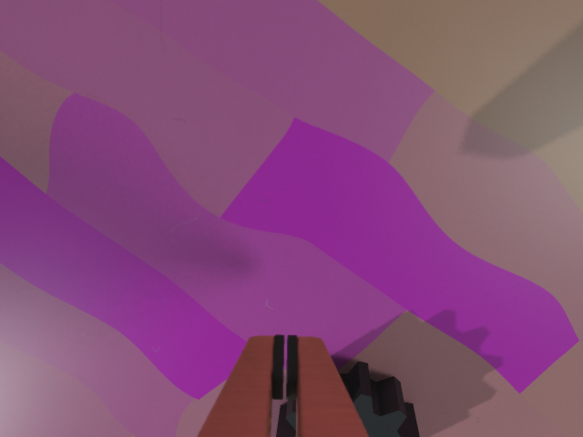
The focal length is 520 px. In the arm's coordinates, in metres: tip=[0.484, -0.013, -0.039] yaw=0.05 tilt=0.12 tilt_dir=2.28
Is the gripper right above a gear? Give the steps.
Gear: pixel (372, 411)
Going straight down, the gripper lands at: (294, 283)
Error right in the picture ≈ 0.023 m
Error up in the picture ≈ -0.031 m
Picture right, in the arm's axes = (cos(yaw), sin(yaw)) = (cos(0.05), sin(0.05)) = (0.999, 0.050)
Picture up, in the arm's axes = (-sin(yaw), cos(yaw)) = (-0.050, 0.999)
Move = error right × picture right + error up × picture up = 0.023 × (0.999, 0.050) + (-0.031) × (-0.050, 0.999) = (0.025, -0.030) m
New position = tip + move = (0.484, -0.013) + (0.025, -0.030) = (0.509, -0.043) m
Length of the move = √(0.025² + (-0.030)²) = 0.039 m
Lined up (within 0.02 m)? 0.039 ≥ 0.02, so no
